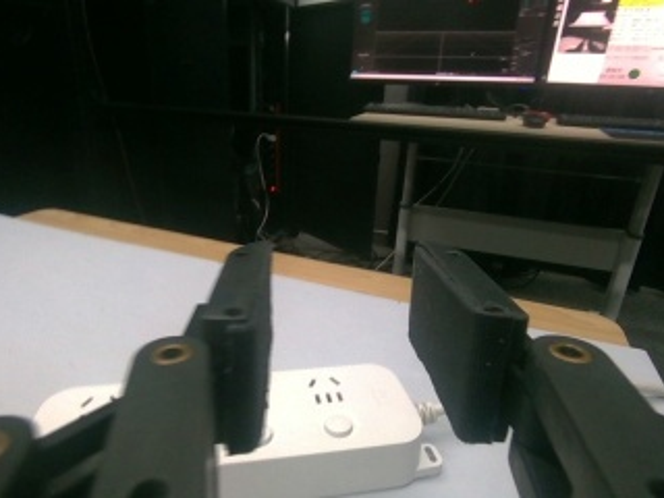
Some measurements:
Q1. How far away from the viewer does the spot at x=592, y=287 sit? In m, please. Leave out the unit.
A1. 1.91

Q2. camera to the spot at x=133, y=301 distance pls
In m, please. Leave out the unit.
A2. 0.39

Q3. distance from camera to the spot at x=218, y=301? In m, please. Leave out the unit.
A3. 0.08

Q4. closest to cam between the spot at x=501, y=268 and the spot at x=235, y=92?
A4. spot at x=235, y=92

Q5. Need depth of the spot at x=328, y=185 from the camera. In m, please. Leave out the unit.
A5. 1.90

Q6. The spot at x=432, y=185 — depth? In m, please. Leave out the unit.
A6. 1.90

